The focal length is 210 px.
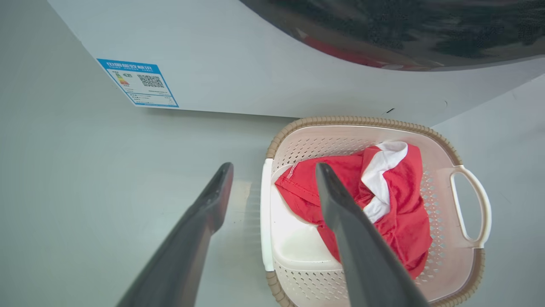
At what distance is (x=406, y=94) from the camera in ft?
1.032

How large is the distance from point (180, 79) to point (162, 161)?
15.7 cm

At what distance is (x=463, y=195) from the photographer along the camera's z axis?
49.2cm

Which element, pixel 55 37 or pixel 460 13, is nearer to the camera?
pixel 460 13

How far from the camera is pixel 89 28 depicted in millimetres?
196

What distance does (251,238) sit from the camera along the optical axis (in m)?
0.355

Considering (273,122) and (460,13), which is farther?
(273,122)

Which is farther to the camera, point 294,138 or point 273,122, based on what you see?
point 273,122

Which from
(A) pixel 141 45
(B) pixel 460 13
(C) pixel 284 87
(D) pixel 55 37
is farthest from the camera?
(D) pixel 55 37

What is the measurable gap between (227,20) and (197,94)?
0.143 metres

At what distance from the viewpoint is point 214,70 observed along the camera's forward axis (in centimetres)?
27.0

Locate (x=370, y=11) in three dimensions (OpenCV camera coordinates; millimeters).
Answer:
(75, -119, 157)

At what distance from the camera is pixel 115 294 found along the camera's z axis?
293mm

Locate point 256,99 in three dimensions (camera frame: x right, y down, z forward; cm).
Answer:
(-2.8, -10.3, 33.0)

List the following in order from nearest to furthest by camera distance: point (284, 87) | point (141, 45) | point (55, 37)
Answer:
point (141, 45), point (284, 87), point (55, 37)

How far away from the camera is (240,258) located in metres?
0.342

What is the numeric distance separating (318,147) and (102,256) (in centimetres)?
37.0

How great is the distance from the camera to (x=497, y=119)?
0.611 m

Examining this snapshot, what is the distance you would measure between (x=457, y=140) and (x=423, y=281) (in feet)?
1.424

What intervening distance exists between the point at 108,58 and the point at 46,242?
0.291m

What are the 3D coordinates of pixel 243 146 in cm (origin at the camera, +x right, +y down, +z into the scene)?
(-5.8, -3.4, 40.3)

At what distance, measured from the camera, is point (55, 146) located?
338mm

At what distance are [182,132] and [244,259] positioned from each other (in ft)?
0.829
